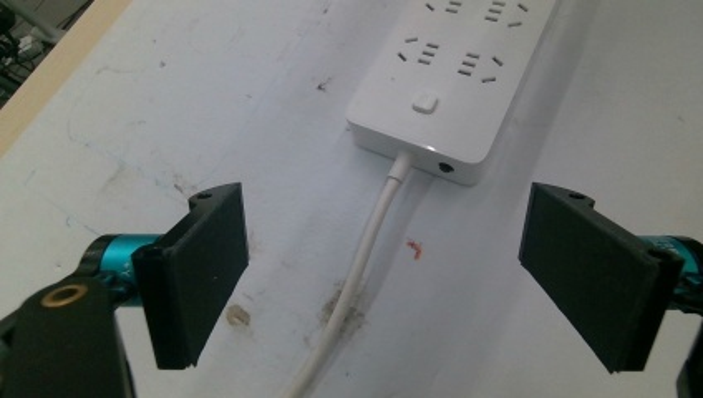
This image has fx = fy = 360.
**Question:** camera distance: the point at (443, 254) less than the point at (90, 204)? Yes or no?
**Answer:** Yes.

**Question:** What is the distance between the camera and the point at (171, 199)? Tell me briefly.
**Answer:** Roughly 256 mm from the viewpoint.

**Question:** Verify: the point at (330, 267) has smaller depth from the camera than the point at (247, 55). Yes or no?
**Answer:** Yes.

**Question:** Guess how far the point at (284, 276) is from the lens. Tell me briefly.
**Answer:** The camera is 217 mm from the point at (284, 276).

**Question:** Give me the range from the camera to the point at (416, 251). Tell me briefly.
**Answer:** 205 mm.

**Question:** Measure how far the point at (416, 251) and the point at (247, 55) are from each other. Tell me briefly.
**Answer:** Around 208 mm, point to point.

**Question:** How far apart are the point at (171, 199) and the point at (330, 267) in real space, point to point? Tell me briefly.
**Answer:** 130 mm

